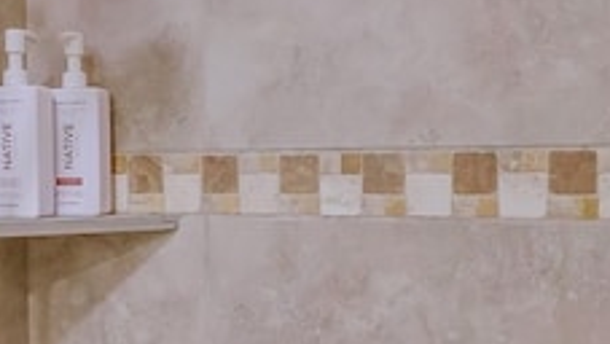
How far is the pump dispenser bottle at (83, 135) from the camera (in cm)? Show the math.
Endpoints: (78, 32), (83, 217)
Physical size ≈ 23.5 cm
Size in pixels = √((83 − 78)² + (217 − 32)²) = 185 px
Focal length ≈ 780 px
Distance = focal length × physical size / size in pixels = 780 × 23.5 / 185 = 99.1 cm
